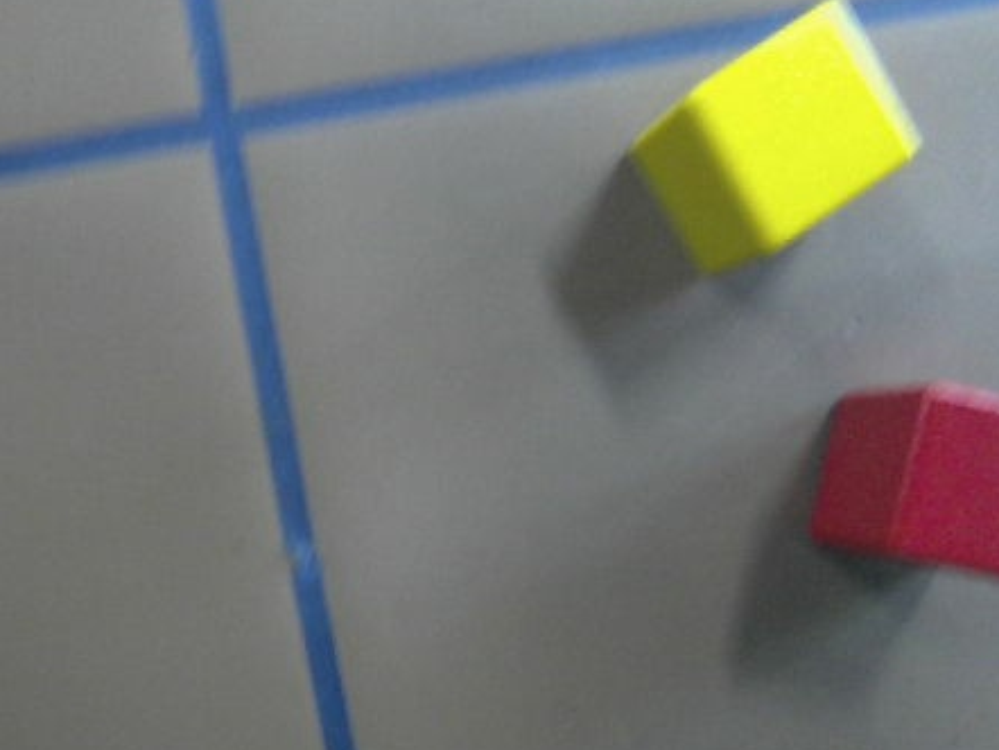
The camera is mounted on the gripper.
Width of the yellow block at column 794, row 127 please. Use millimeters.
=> 48 mm
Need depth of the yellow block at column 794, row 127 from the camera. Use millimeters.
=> 285 mm
